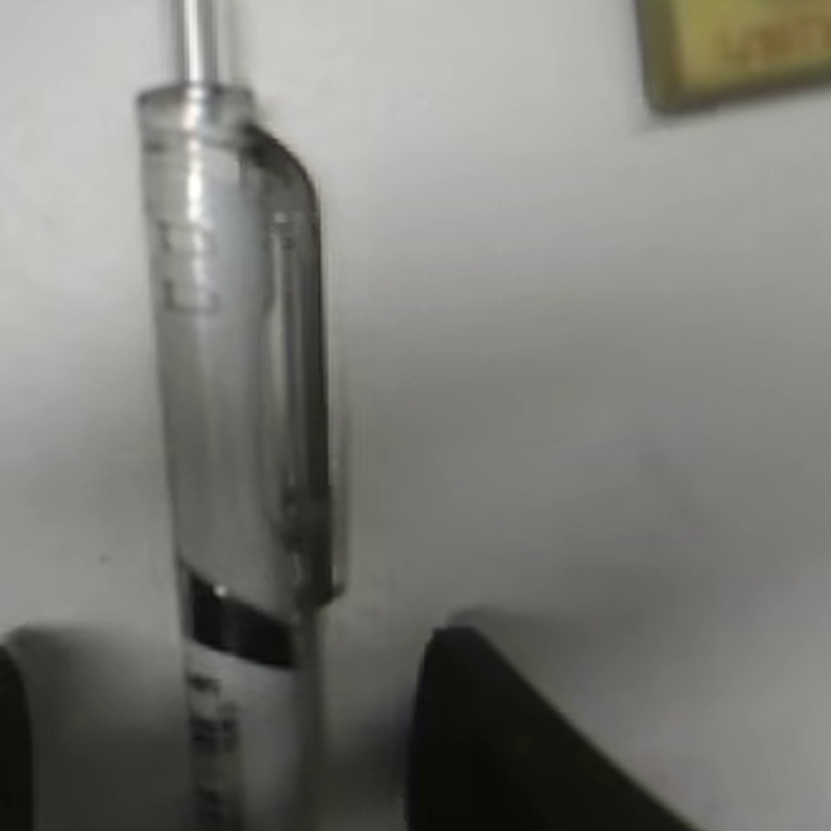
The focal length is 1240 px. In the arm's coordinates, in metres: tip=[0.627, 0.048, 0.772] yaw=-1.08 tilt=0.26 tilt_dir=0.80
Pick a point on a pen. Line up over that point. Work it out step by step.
Pen: at (248, 554)
Spot straight below the gripper: (225, 739)
Error right in the picture: about 0.003 m
Error up in the picture: about 0.020 m
Picture right, in the arm's axes = (cos(yaw), sin(yaw)) = (cos(-1.08), sin(-1.08)) = (0.471, -0.882)
Picture up, in the arm's axes = (-sin(yaw), cos(yaw)) = (0.882, 0.471)
Move = error right * picture right + error up * picture up = 0.003 * (0.471, -0.882) + 0.020 * (0.882, 0.471) = (0.019, 0.007) m
New position = tip + move = (0.627, 0.048) + (0.019, 0.007) = (0.646, 0.055) m
Length of the move = sqrt(0.019^2 + 0.007^2) = 0.02025 m
Already lined up (within 0.02 m)? 0.02025 >= 0.02, so no
